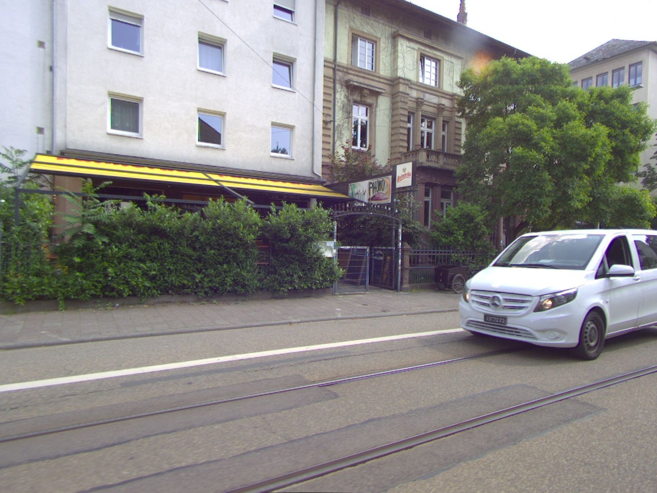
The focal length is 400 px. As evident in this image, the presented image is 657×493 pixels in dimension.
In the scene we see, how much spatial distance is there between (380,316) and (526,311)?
11.3ft

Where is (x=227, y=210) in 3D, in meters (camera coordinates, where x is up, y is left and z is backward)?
(0.89, 2.66, -10.48)

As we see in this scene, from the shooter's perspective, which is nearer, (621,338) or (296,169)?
(621,338)

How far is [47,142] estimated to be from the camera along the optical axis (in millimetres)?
12975

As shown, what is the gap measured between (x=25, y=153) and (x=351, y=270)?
1109 centimetres

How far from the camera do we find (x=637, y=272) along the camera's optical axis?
21.4ft

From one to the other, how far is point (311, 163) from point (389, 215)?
612 centimetres

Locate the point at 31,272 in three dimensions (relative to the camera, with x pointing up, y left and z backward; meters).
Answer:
(-0.52, 6.28, -8.23)

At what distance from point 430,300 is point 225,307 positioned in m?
6.02

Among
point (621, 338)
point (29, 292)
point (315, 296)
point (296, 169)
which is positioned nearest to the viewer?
point (621, 338)

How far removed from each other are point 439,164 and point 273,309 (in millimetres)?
14217

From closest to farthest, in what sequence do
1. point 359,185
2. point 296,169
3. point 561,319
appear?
point 561,319, point 359,185, point 296,169

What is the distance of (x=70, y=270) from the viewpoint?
8.56m

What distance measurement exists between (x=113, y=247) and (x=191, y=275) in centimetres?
190

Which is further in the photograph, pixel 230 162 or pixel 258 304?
pixel 230 162

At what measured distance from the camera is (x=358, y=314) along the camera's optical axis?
9.58 metres

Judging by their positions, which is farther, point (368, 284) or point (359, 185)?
point (359, 185)

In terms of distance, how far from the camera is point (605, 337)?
6.35 meters

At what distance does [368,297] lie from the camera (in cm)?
1178

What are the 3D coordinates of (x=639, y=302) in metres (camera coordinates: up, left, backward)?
(-0.87, -5.05, -6.84)

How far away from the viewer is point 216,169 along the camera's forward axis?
51.7 feet

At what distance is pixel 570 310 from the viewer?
238 inches

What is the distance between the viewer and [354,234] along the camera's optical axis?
16260mm
